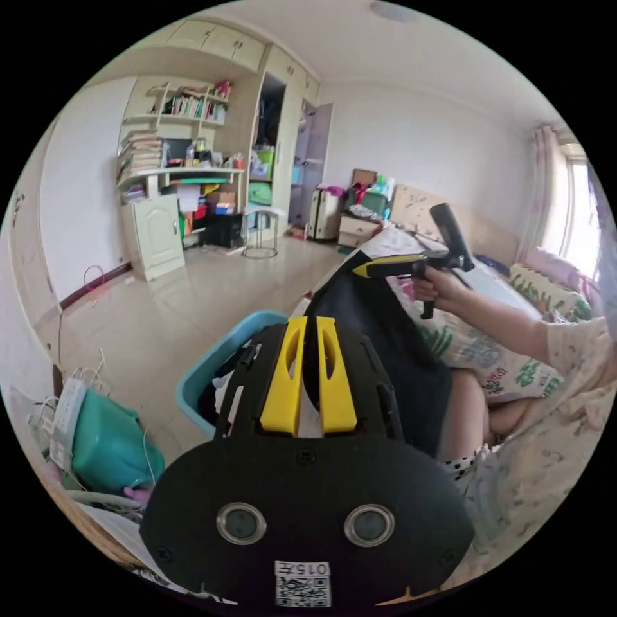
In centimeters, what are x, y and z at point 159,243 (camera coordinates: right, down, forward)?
(-167.8, -77.6, 149.1)

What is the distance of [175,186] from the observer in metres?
1.491

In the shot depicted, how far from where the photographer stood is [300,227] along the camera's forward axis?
11.899 feet

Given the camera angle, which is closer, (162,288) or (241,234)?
(162,288)

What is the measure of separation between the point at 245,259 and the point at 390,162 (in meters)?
3.336

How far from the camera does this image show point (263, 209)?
2136 millimetres

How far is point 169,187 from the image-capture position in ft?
4.738

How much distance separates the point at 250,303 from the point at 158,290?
102.7cm

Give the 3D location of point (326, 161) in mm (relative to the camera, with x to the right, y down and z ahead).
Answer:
(340, -3238, 3036)

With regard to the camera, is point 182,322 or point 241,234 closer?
point 182,322

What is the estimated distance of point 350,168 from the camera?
2919mm

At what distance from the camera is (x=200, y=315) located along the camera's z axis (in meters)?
1.255

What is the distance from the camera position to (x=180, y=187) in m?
1.564

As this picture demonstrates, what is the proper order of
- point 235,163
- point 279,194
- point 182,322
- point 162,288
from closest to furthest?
point 182,322
point 162,288
point 235,163
point 279,194

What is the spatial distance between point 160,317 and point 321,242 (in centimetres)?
294.1

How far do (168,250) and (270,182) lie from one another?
6.093 ft

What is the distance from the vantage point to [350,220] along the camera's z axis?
2712mm

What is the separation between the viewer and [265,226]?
280.4 centimetres

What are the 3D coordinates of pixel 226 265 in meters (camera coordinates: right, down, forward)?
(-1.004, -0.575, 1.980)

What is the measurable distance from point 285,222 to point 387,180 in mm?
2111

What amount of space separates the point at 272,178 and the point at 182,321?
251.6 cm

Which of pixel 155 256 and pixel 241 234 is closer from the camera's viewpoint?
pixel 155 256

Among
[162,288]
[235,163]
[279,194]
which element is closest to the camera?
[162,288]
